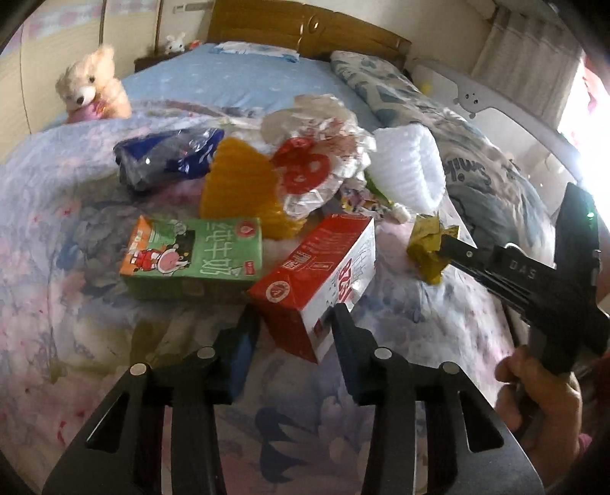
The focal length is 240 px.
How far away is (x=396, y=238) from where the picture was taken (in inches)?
8.63

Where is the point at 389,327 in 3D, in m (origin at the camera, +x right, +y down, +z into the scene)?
(0.071, 0.057, 0.158)

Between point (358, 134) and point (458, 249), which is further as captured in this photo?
point (458, 249)

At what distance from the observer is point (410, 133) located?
0.144 m

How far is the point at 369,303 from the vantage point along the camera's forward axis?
0.167 m

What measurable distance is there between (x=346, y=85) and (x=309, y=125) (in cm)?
130.1

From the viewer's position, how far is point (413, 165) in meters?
0.153

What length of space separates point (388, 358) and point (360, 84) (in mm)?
1281

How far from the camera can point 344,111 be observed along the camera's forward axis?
123mm

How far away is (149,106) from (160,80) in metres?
0.409

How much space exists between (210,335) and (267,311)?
0.049m

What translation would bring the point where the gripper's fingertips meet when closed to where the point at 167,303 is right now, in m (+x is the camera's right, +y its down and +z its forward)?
(-0.080, -0.001, 0.001)

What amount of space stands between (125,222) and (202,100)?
0.568m

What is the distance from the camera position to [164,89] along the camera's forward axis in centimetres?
57.1

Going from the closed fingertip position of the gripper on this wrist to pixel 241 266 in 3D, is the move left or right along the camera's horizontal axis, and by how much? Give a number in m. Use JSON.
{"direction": "left", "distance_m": 0.029}

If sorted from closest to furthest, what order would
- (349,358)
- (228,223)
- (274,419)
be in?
(349,358)
(274,419)
(228,223)

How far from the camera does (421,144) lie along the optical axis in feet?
0.506

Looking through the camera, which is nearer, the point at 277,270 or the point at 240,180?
the point at 277,270

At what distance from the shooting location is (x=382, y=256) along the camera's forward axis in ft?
0.654

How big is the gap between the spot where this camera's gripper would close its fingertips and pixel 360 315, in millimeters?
57

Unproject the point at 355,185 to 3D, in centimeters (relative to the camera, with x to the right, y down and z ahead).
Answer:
(4.4, -4.6, 15.9)

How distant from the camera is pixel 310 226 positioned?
19.9cm

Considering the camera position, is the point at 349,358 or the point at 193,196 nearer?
the point at 349,358

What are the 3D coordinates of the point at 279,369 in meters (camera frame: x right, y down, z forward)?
(-0.008, 0.070, 0.125)

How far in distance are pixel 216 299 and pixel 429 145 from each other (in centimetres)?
20.1

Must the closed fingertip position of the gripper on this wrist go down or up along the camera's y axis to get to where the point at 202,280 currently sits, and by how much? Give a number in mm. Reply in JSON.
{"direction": "up", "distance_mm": 18}

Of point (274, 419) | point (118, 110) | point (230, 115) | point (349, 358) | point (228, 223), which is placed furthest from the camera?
point (230, 115)
